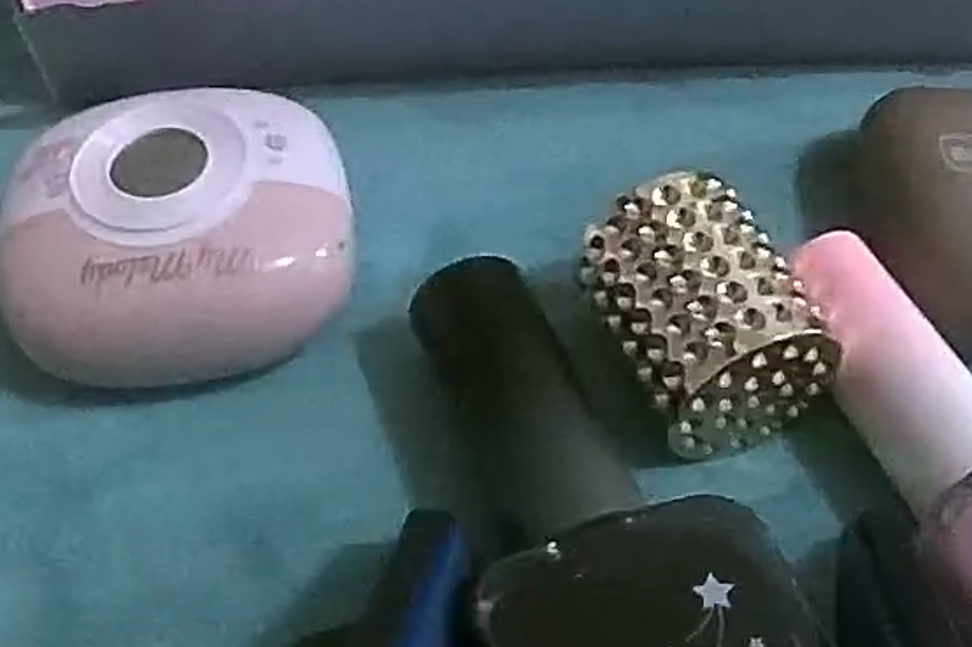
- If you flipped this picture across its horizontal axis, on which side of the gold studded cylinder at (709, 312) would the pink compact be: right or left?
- left
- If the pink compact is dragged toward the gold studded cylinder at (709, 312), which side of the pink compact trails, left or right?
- left
